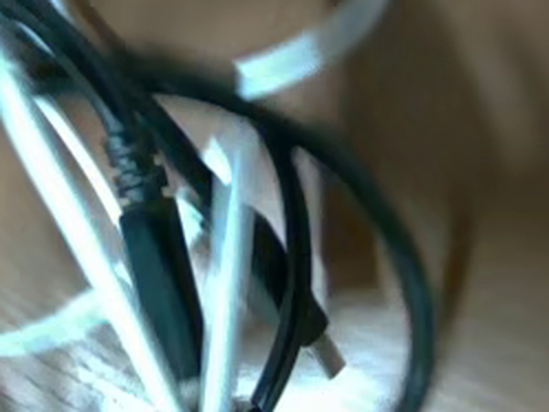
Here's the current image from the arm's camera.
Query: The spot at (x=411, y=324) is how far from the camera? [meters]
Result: 0.144 m
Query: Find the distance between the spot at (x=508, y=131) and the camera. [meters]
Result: 0.138 m
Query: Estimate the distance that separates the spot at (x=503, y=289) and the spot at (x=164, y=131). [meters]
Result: 0.071 m
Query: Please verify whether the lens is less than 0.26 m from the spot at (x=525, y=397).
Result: yes
